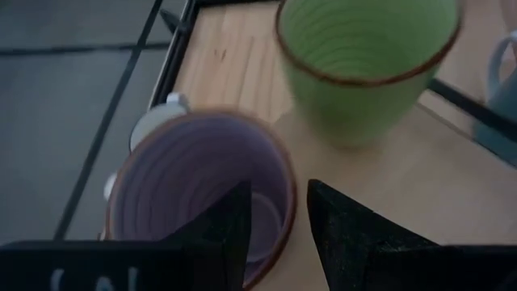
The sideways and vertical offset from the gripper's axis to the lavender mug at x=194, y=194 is 5cm to the left and 2cm down.
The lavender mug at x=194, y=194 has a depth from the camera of 15cm.
